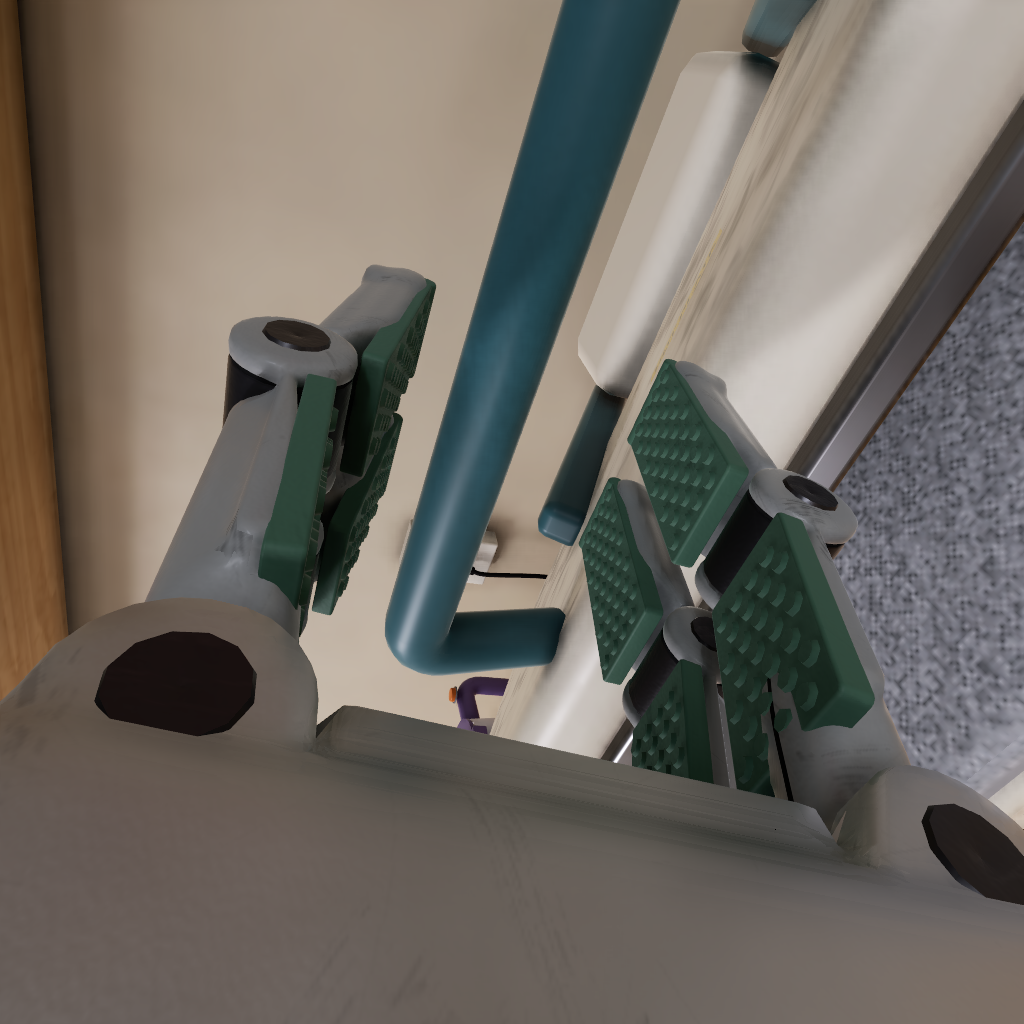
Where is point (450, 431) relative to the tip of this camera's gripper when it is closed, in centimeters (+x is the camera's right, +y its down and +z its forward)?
(-1.7, -1.2, 4.1)

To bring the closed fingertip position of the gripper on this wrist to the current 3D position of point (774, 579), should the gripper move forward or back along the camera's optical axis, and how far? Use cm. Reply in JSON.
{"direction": "back", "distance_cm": 4.7}

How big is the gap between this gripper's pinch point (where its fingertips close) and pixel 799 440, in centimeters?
8.9

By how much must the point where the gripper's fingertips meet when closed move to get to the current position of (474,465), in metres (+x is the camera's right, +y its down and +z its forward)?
(-0.011, -0.003, 0.042)

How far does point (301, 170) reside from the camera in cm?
57.8

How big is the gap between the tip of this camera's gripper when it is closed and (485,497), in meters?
0.051

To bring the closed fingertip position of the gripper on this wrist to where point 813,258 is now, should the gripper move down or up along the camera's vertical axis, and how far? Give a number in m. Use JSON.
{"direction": "up", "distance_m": 0.050}

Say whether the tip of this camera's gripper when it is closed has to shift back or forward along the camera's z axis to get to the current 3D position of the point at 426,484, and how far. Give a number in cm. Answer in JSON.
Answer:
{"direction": "forward", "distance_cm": 5.4}

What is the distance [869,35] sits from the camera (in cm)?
13.7

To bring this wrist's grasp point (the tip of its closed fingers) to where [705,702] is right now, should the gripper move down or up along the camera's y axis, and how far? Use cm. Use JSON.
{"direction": "down", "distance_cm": 3.9}

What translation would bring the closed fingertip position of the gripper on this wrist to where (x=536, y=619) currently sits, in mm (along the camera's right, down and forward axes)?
(9, 50, 110)

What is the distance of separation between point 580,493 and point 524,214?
0.254 meters

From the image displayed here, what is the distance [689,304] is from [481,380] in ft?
0.507

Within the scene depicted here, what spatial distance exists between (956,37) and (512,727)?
0.251 m

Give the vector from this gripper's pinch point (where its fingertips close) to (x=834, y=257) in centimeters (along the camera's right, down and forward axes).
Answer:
(7.3, -4.9, 1.8)

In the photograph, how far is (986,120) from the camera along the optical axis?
0.132 metres

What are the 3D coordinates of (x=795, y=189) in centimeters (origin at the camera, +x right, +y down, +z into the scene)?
(6.7, -7.6, 15.2)

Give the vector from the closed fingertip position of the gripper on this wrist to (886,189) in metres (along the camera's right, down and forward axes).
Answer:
(0.081, -0.060, 0.010)

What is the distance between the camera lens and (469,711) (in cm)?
73.9

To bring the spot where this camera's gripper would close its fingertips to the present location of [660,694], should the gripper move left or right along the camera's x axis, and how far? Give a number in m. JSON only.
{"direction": "right", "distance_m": 0.024}
